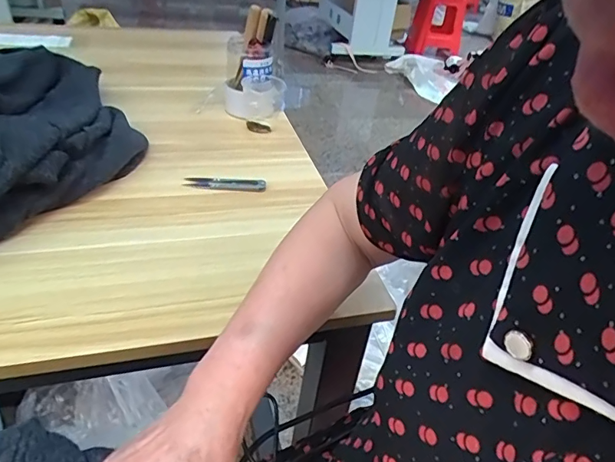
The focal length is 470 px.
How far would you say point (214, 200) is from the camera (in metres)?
0.571

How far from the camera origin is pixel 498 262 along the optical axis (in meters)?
0.214

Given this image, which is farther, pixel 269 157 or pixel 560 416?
pixel 269 157

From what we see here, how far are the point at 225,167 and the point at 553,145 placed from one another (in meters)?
0.495

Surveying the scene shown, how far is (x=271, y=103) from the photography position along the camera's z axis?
77.8 cm

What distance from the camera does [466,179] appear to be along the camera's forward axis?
243mm

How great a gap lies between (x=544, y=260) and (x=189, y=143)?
0.577 m

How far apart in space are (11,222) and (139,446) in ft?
1.020

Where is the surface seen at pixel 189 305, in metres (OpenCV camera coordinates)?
(-0.108, 0.068, 0.434)

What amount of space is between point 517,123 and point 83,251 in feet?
1.386

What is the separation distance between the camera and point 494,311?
0.681ft

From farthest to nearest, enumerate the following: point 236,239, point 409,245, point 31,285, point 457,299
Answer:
point 236,239
point 31,285
point 409,245
point 457,299

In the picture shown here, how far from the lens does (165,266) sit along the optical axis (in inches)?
18.60

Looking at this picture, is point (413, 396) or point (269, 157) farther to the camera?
point (269, 157)

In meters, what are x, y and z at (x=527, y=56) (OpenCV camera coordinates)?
(0.099, -0.079, 0.213)

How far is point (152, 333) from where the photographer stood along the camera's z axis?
403mm

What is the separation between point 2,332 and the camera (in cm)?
38.6

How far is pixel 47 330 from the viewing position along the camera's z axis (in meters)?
0.394

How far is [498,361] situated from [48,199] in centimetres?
47.6

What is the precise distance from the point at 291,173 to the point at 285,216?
0.102m

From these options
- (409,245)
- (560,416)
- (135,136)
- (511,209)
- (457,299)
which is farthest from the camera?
(135,136)

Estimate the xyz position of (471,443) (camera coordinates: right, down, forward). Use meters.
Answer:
(0.074, 0.096, 0.214)
